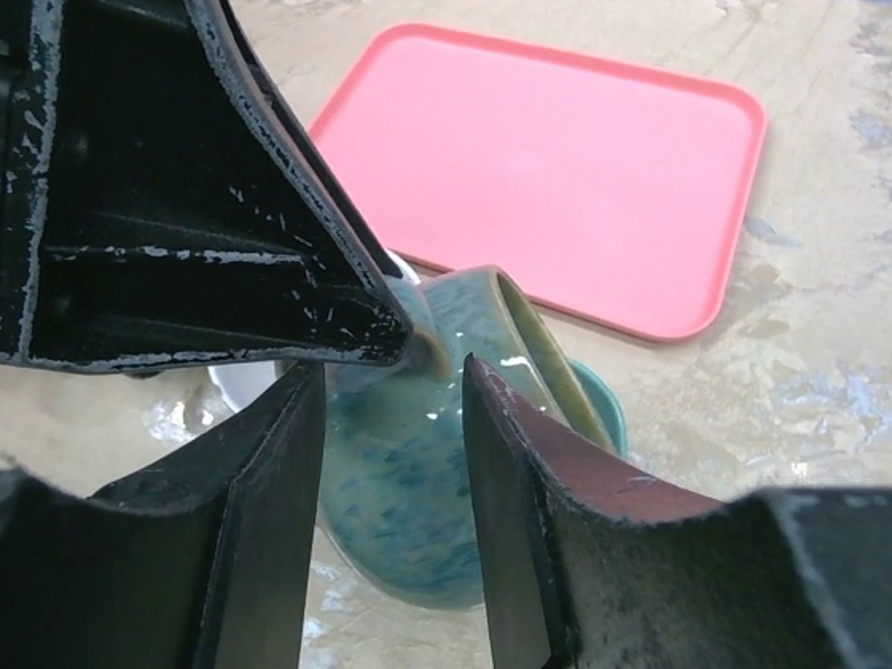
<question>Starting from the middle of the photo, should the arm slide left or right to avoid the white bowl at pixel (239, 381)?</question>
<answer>right</answer>
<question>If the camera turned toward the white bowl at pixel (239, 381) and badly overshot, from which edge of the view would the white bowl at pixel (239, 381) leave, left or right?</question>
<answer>right</answer>
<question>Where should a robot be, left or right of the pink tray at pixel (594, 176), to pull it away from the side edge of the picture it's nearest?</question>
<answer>left</answer>
